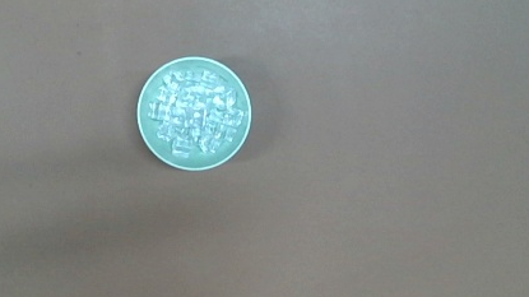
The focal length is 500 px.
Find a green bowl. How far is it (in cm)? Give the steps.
Pixel: (195, 102)
Edge pixels: (194, 56), (194, 170)
Size in the image = 170 - 56 = 114 px
True size ≈ 13.8 cm
Distance from the camera = focal length * true size / size in the image = 500 * 13.8 / 114 = 60.5 cm
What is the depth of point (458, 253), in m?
0.664
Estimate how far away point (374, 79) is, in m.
0.626
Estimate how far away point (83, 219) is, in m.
0.659
